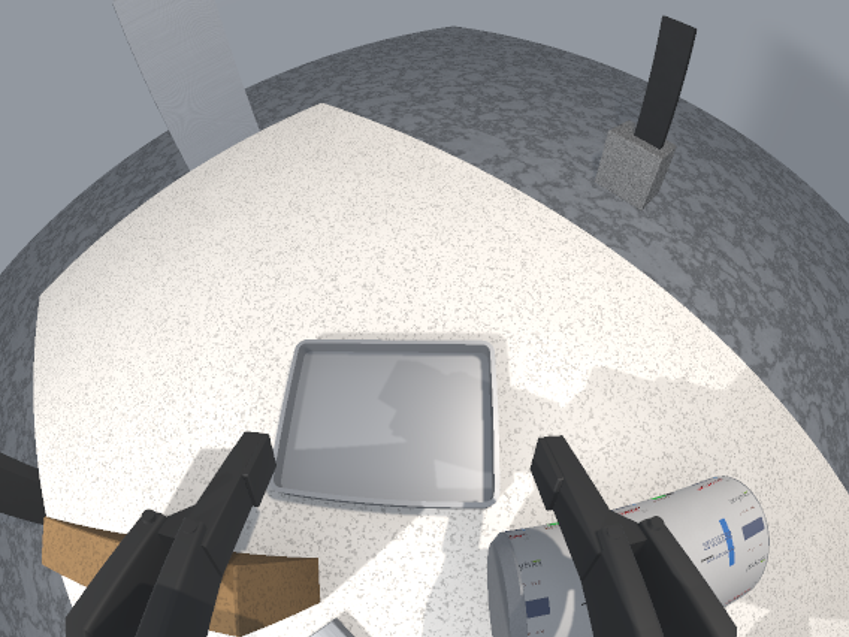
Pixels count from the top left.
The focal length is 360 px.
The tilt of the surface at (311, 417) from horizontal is 0°.
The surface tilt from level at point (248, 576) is 90°.
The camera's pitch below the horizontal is 56°.
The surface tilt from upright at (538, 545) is 37°.
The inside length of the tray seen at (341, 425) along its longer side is 112 mm.
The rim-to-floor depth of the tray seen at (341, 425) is 10 mm.
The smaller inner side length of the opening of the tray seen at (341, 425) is 86 mm.
